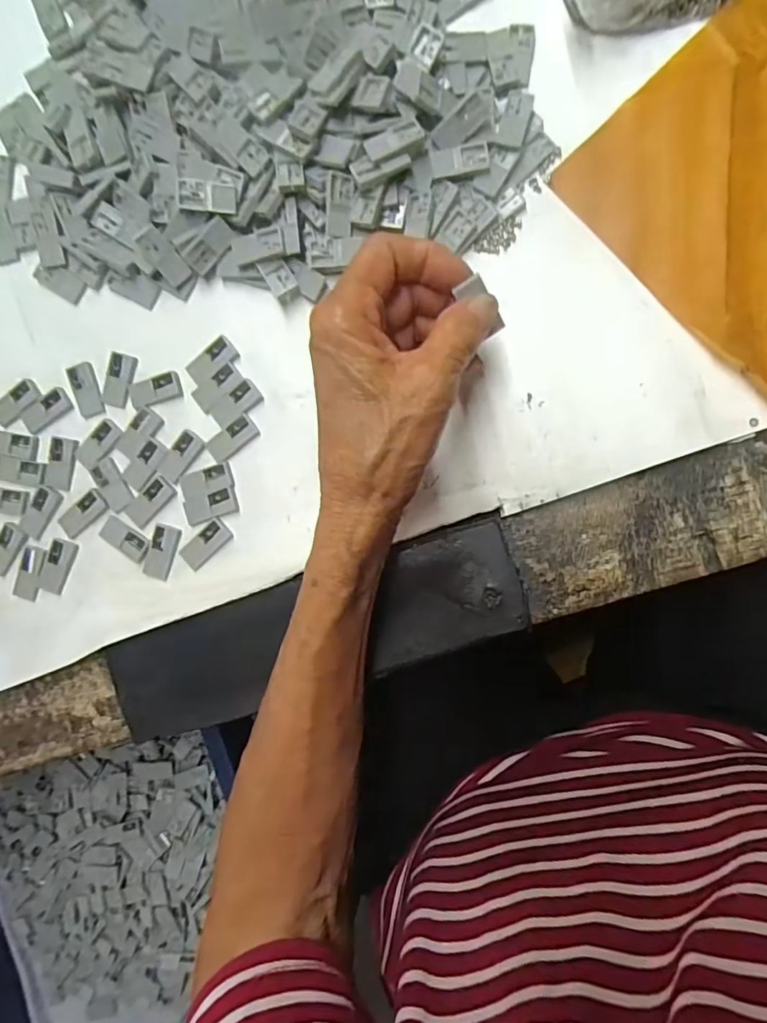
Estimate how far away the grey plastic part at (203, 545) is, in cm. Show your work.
Edge pixels: (185, 562), (226, 524)
Actual span ≈ 2.9 cm
Span in pixels = sqrt((226 - 185)^2 + (562 - 524)^2) = 56 px
Focal length ≈ 530 px
Depth = focal length * actual span / span in pixels = 530 * 2.9 / 56 = 27.4 cm
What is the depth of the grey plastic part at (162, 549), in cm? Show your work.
Edge pixels: (170, 525), (152, 578)
Actual span ≈ 3.0 cm
Span in pixels = sqrt((170 - 152)^2 + (578 - 525)^2) = 56 px
Depth = focal length * actual span / span in pixels = 530 * 3.0 / 56 = 28.4 cm
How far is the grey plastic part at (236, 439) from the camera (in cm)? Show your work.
Edge pixels: (211, 456), (253, 422)
Actual span ≈ 2.8 cm
Span in pixels = sqrt((253 - 211)^2 + (456 - 422)^2) = 54 px
Depth = focal length * actual span / span in pixels = 530 * 2.8 / 54 = 27.5 cm
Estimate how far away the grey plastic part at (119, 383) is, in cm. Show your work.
Edge pixels: (126, 354), (112, 406)
Actual span ≈ 2.9 cm
Span in pixels = sqrt((126 - 112)^2 + (406 - 354)^2) = 54 px
Depth = focal length * actual span / span in pixels = 530 * 2.9 / 54 = 28.5 cm
